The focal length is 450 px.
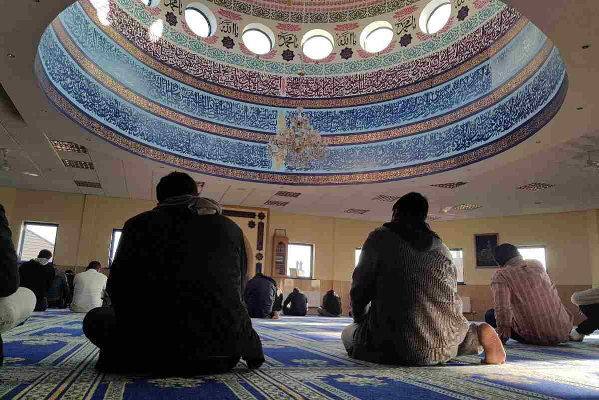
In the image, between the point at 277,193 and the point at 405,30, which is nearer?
the point at 405,30

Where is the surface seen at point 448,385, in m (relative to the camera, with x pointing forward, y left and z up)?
(1.67, -0.55, -0.68)

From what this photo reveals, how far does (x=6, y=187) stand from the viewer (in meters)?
9.75

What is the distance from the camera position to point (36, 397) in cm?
128

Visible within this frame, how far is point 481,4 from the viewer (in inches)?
268

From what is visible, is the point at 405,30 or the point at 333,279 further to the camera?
the point at 333,279

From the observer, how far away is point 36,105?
5.53 metres

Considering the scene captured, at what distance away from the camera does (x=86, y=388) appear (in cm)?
144

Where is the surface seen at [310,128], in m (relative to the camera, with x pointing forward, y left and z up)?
(7.01, -0.17, 1.11)

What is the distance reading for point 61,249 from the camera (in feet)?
32.7

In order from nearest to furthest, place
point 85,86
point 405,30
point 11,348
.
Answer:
point 11,348, point 85,86, point 405,30

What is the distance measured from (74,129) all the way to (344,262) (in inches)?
301

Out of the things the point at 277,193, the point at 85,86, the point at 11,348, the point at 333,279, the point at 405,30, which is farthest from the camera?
the point at 333,279

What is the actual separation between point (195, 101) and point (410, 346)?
699 cm

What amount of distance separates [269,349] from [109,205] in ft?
28.7

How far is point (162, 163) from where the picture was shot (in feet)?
25.1

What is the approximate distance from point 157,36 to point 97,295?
4.29 m

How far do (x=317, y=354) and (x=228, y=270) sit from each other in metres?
1.15

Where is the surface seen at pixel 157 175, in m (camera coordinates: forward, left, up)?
(8.38, 2.62, 0.46)

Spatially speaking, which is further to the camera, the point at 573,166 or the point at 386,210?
the point at 386,210

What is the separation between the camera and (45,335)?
3055 millimetres

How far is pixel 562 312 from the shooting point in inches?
135

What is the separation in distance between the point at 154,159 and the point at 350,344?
5902mm
